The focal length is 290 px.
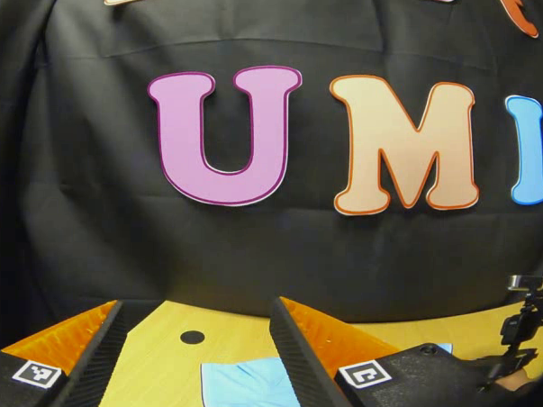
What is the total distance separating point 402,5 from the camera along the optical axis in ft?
1.56

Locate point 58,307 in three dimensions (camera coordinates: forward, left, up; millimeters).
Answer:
(593, 567, -354)

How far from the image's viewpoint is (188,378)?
405 mm

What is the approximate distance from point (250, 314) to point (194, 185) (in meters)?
0.37

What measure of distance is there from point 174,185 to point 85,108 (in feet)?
0.94

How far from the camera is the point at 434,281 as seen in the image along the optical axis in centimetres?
54.9

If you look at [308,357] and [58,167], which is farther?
[58,167]

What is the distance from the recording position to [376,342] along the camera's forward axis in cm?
10.4

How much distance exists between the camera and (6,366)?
4.7cm

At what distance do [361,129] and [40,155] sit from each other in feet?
2.30

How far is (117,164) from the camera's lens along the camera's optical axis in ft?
1.73

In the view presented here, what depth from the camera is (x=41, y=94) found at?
47.5 cm

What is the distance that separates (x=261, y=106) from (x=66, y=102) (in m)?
0.45

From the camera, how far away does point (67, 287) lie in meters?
0.59

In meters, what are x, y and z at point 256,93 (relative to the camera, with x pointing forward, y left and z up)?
(0.465, 0.019, 0.215)

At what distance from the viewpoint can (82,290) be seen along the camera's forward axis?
60.0cm

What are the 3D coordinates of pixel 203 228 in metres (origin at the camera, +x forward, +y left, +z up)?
(0.556, 0.134, -0.057)

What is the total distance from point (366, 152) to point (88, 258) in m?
0.67

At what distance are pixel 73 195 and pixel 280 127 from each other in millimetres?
495

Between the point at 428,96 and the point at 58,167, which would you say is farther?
the point at 58,167

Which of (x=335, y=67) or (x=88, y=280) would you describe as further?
(x=88, y=280)
